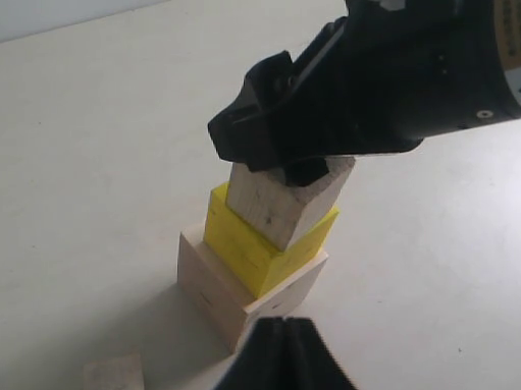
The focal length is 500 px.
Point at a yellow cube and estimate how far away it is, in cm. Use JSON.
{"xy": [255, 260], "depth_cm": 31.5}
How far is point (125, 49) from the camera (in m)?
0.574
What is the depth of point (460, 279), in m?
0.483
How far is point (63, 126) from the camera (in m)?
0.496
